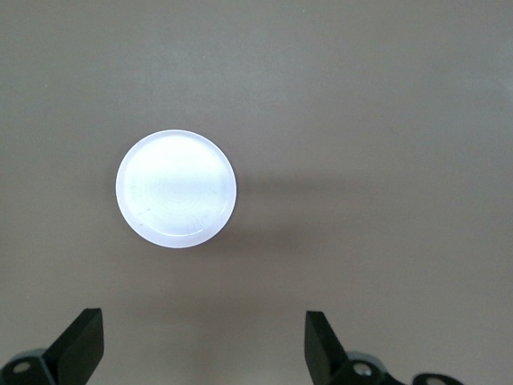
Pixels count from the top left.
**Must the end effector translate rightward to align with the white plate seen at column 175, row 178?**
no

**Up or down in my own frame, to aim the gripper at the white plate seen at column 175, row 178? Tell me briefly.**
Go up.

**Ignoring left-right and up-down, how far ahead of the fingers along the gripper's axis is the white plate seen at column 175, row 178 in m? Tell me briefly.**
Estimated 0.382 m.

